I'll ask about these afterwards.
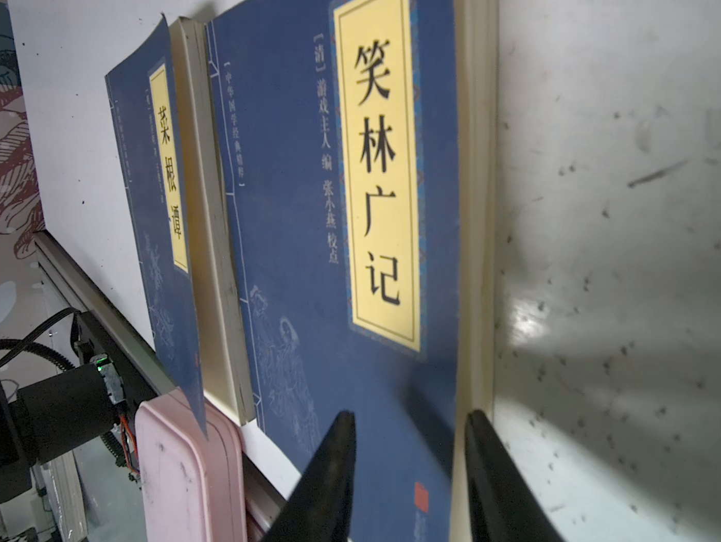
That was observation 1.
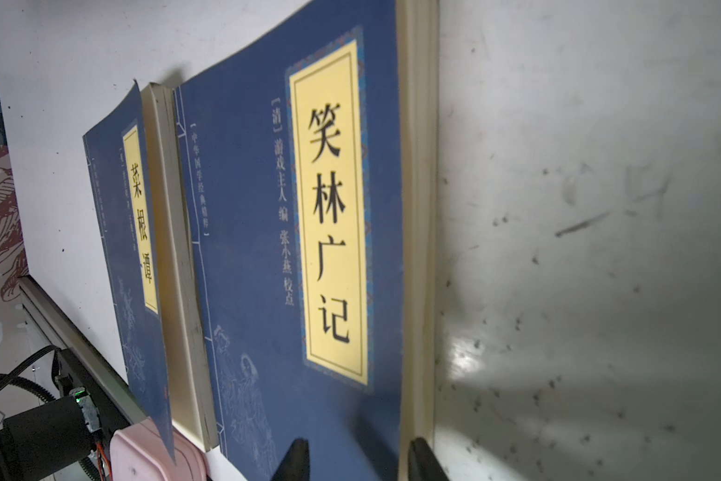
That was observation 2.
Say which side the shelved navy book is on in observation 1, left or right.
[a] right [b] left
b
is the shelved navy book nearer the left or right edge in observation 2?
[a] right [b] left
b
